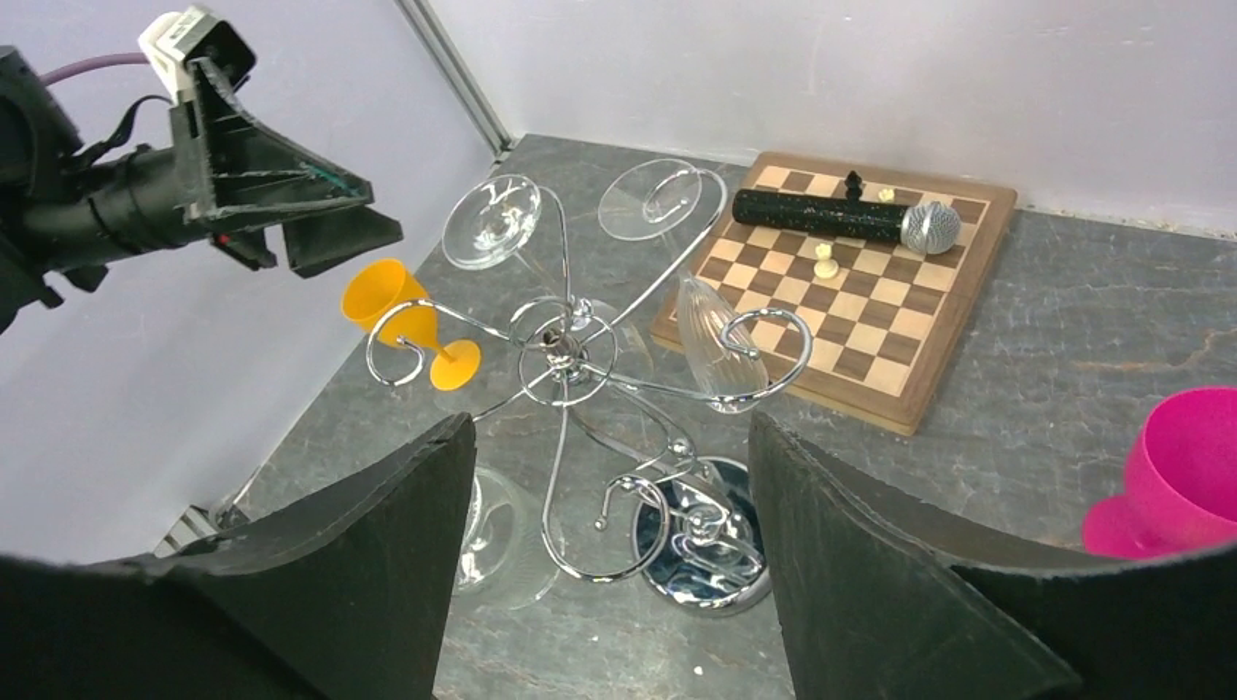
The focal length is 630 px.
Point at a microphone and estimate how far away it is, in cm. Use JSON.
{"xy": [921, 226], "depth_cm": 59.5}
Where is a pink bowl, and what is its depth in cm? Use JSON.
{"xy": [1183, 455], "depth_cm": 38.8}
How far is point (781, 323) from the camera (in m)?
0.65
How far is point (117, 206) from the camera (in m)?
0.36
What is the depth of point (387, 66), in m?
0.90
